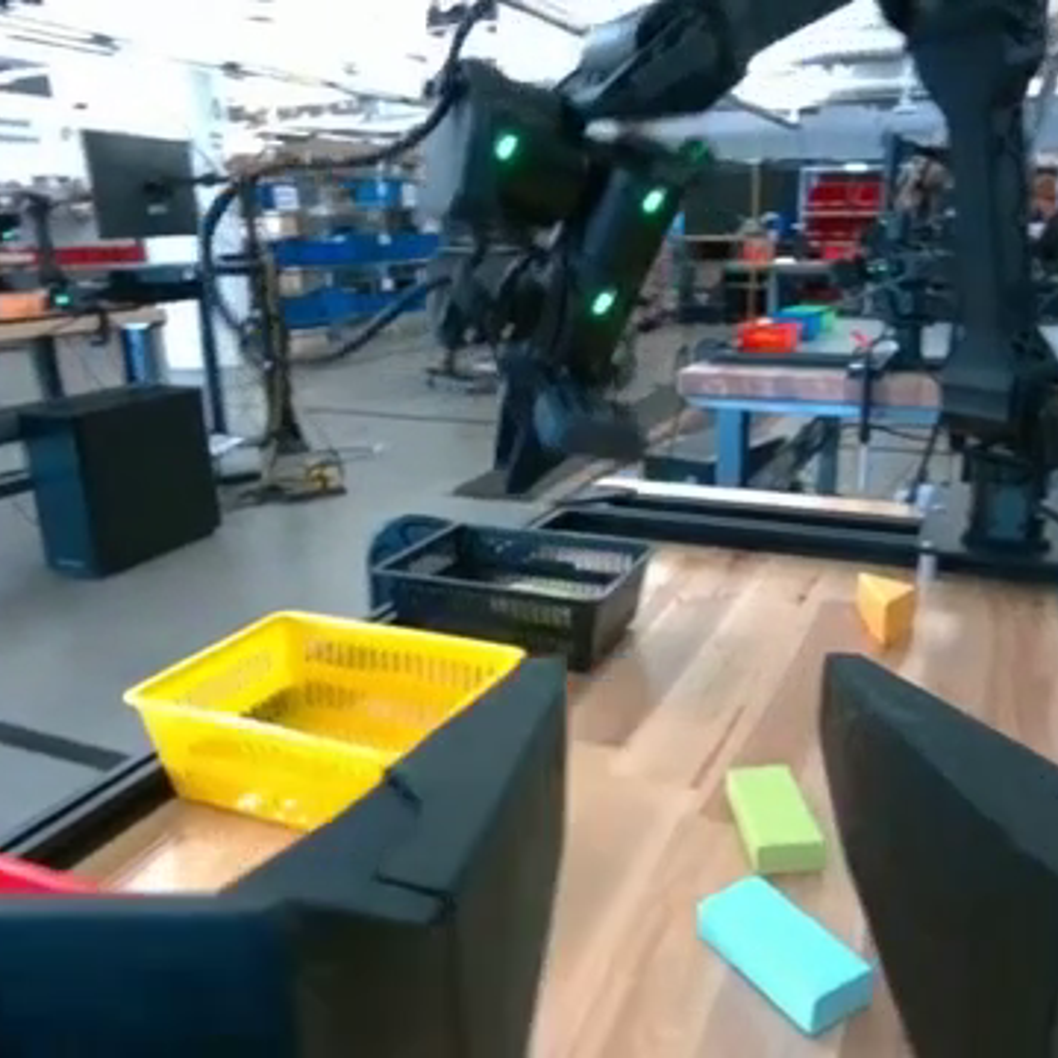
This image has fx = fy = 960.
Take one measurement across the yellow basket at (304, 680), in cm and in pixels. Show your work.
Real size ≈ 14.2 cm
Edges: (174, 784), (446, 638)
Size in the image = √((446 − 174)² + (784 − 638)²) = 309 px
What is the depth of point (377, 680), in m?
0.506
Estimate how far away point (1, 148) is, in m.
4.225
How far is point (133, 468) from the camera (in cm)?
343.3
